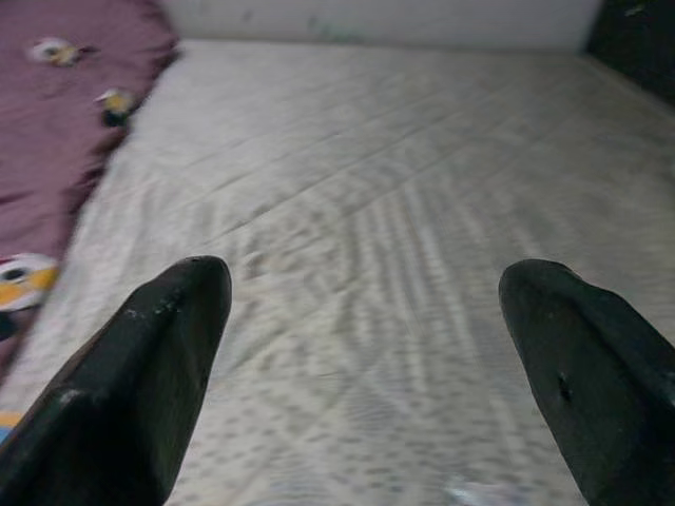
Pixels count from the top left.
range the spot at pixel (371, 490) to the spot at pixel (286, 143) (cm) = 60.9
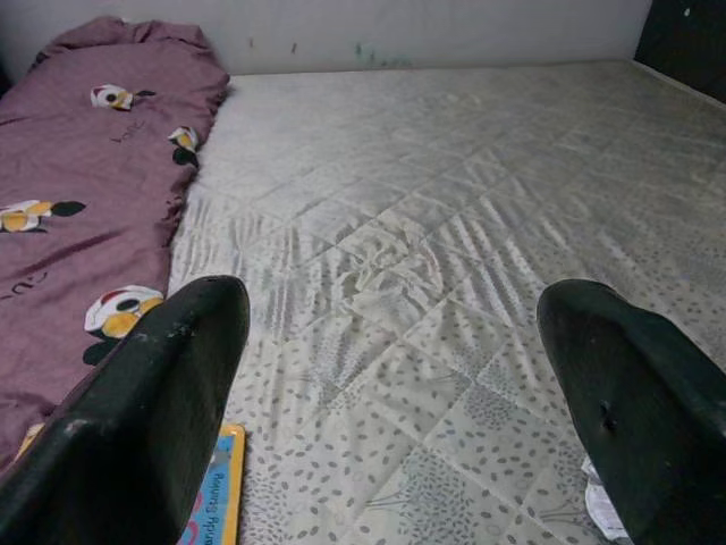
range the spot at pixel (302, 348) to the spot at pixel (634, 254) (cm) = 49.1
